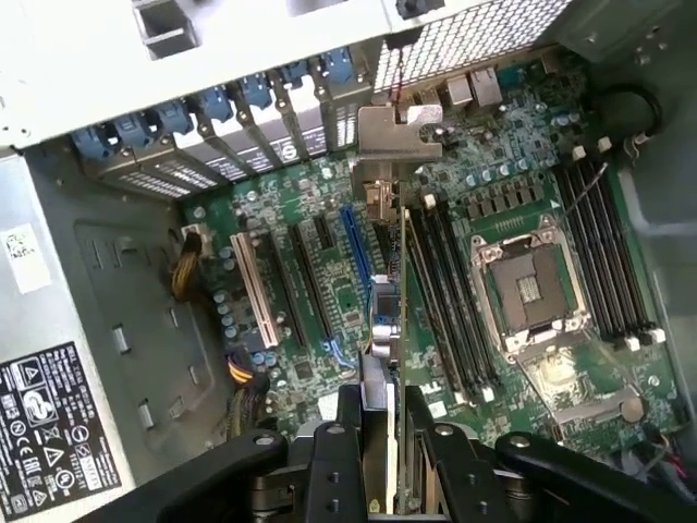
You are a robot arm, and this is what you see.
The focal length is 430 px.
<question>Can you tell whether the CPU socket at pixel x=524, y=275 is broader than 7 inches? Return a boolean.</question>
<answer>false</answer>
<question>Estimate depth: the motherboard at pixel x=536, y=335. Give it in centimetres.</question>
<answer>32.1</answer>
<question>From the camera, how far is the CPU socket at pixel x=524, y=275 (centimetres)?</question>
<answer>32.2</answer>
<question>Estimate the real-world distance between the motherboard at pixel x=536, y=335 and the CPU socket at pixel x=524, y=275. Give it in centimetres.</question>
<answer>4.6</answer>
